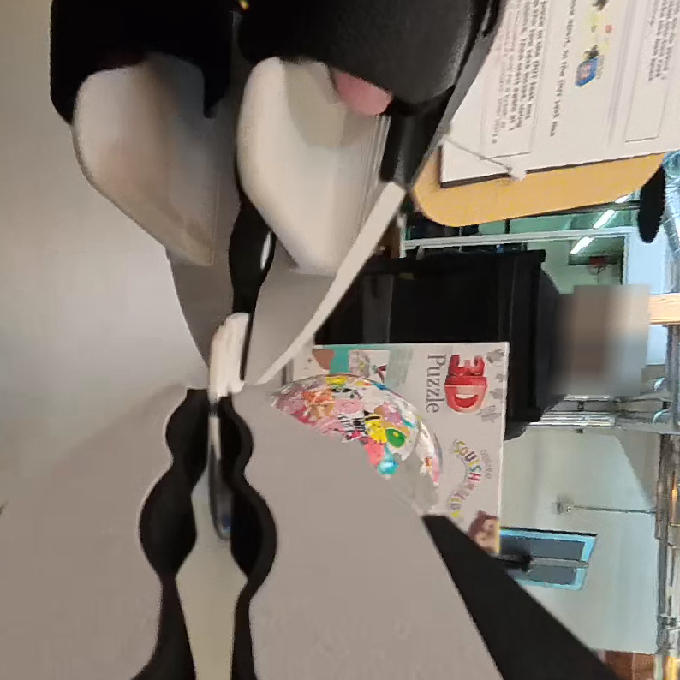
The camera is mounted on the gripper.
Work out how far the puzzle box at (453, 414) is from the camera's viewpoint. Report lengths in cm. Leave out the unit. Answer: 65
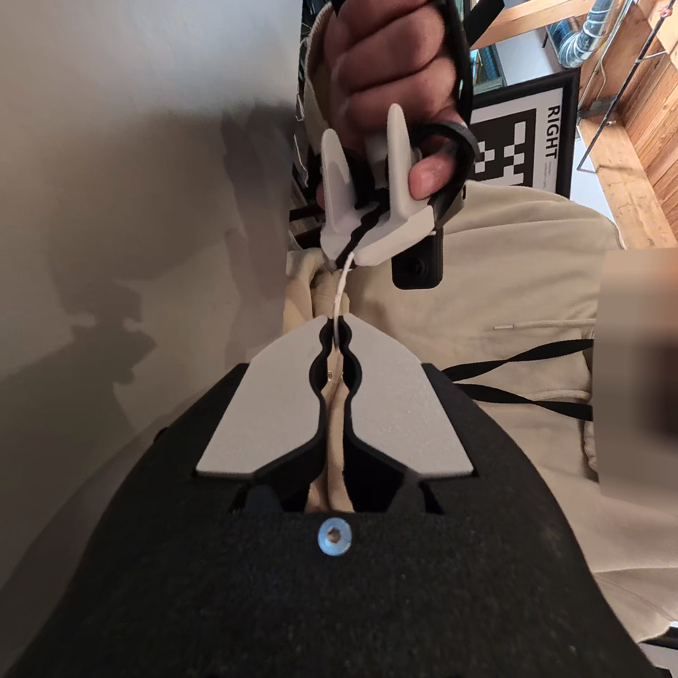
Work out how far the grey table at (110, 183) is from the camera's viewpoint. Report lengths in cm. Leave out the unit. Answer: 11
